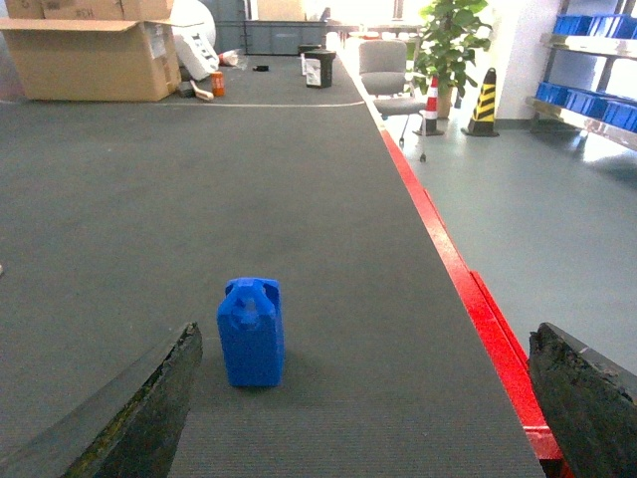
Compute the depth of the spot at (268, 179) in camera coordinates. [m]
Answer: 0.789 meters.
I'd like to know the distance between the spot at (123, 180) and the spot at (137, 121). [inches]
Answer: About 18.8 inches, straight-line.
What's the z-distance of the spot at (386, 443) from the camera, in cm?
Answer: Approximately 30.0 centimeters.
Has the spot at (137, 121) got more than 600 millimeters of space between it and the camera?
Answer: Yes.
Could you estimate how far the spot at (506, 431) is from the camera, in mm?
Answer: 309 millimeters or so.
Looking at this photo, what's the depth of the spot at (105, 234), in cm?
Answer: 58.7 centimeters, roughly.
